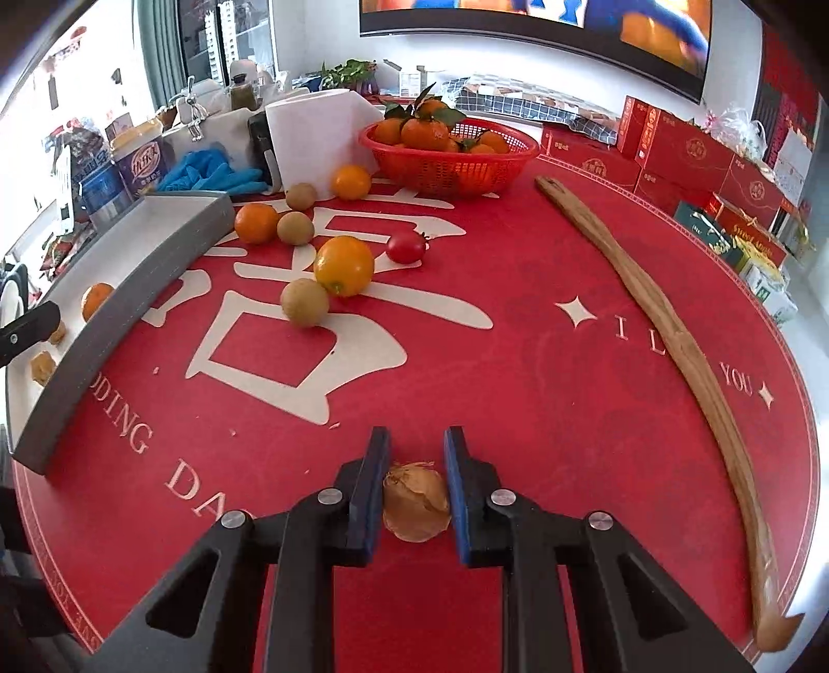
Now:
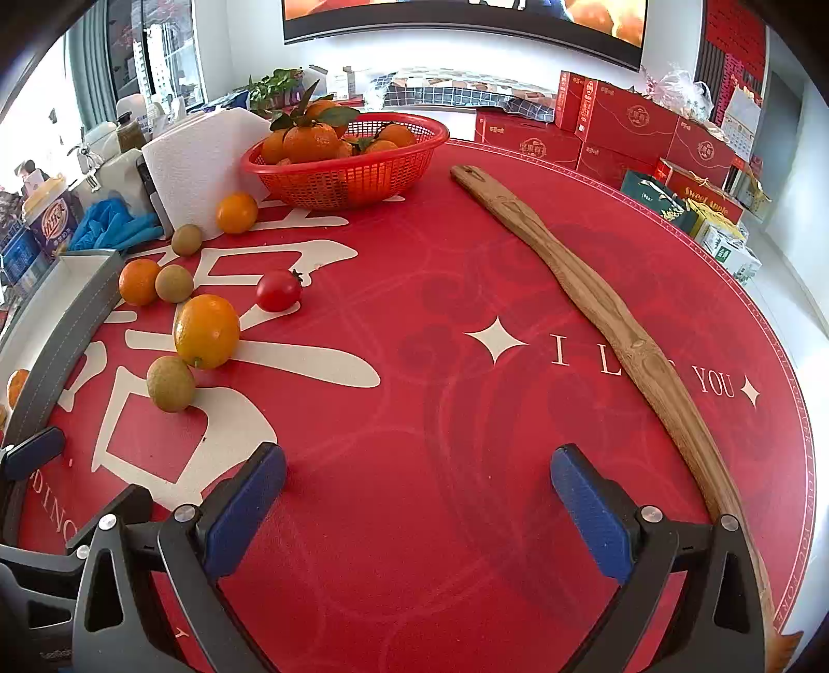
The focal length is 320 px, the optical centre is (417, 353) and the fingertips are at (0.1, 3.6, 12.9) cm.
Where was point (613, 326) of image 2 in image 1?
[661, 317]
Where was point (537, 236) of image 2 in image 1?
[607, 243]
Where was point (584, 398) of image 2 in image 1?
[638, 364]
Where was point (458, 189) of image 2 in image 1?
[541, 195]
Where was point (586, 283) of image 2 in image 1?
[643, 284]
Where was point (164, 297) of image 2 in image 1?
[283, 238]
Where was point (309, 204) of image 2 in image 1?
[418, 186]
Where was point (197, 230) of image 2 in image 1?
[312, 190]
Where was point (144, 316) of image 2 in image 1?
[256, 253]
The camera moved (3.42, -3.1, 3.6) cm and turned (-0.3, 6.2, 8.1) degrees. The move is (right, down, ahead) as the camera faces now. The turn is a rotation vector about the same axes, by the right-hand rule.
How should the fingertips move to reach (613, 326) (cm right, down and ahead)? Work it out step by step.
Same point in image 1: (661, 317)
Lens distortion: too large to triangulate
Estimated depth: about 14.0 cm
Right of the camera: about 9.9 cm
Down from the camera: about -1.4 cm
Offset = (right, down, depth) - fingertips = (9.9, -1.4, 14.0) - (0.1, 3.6, 12.9) = (9.8, -5.0, 1.1) cm
Would the fingertips close on that exact spot? no
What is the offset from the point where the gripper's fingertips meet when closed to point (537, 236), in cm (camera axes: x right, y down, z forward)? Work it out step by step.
Same point in image 1: (607, 243)
Lens distortion: too large to triangulate
Estimated depth: about 18.6 cm
Right of the camera: about 7.7 cm
Down from the camera: about -7.5 cm
Offset = (right, down, depth) - fingertips = (7.7, -7.5, 18.6) - (0.1, 3.6, 12.9) = (7.6, -11.1, 5.7) cm
Would the fingertips close on that exact spot? no
